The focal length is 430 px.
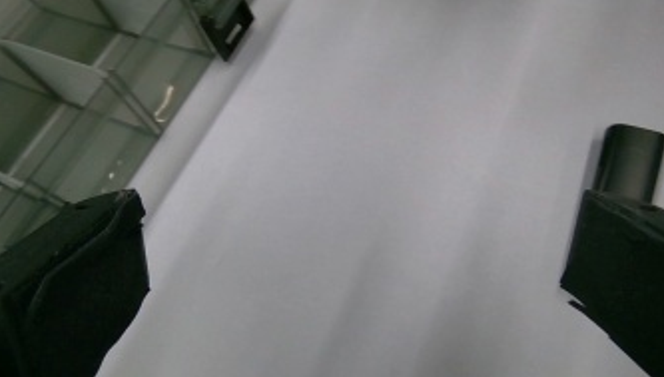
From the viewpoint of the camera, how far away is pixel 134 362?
0.498ft

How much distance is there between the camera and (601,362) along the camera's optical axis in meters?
0.130

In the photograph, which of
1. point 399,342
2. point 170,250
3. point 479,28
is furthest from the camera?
point 479,28

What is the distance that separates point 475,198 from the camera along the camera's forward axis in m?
0.159

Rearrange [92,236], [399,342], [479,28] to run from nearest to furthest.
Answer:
[92,236] < [399,342] < [479,28]

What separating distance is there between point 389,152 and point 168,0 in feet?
0.346

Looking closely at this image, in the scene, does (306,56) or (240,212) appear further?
(306,56)

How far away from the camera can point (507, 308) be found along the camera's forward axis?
14.1 cm

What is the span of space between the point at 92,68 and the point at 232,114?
5.8 centimetres

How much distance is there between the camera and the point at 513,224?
0.153m

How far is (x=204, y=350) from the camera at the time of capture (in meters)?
0.150

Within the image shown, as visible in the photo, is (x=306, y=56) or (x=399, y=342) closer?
(x=399, y=342)

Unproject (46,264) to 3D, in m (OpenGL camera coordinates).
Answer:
(-0.042, -0.011, -0.062)

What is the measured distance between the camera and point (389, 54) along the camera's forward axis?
19.6 centimetres

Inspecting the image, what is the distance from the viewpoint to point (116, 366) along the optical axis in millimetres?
152

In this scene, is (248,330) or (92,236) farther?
(248,330)

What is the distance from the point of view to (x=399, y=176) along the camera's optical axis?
0.551ft

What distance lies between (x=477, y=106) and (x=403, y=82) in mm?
33

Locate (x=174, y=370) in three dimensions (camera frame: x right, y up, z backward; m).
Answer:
(-0.055, -0.064, -0.148)

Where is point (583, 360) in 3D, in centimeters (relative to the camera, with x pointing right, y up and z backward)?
(7.7, -5.2, -13.1)

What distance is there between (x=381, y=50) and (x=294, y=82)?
42mm

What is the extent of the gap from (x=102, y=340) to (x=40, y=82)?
178mm

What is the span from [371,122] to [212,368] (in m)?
0.112
